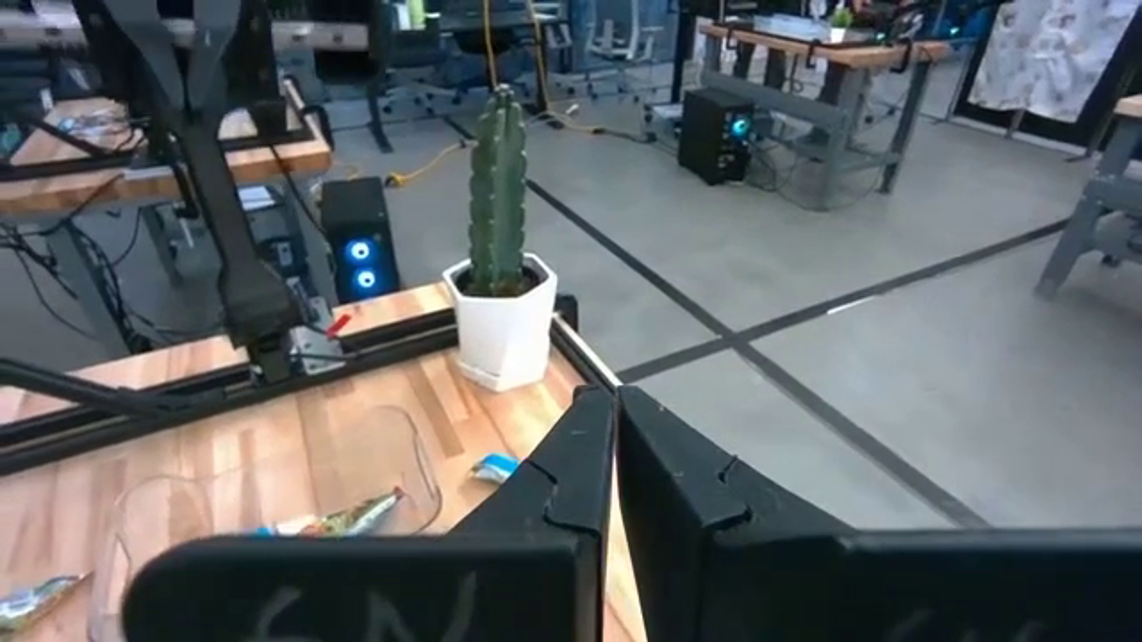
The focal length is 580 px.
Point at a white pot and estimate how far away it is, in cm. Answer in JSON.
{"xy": [500, 305], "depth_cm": 69.0}
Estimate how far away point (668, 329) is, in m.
2.354
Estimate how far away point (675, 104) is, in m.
4.696
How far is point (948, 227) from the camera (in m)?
3.124
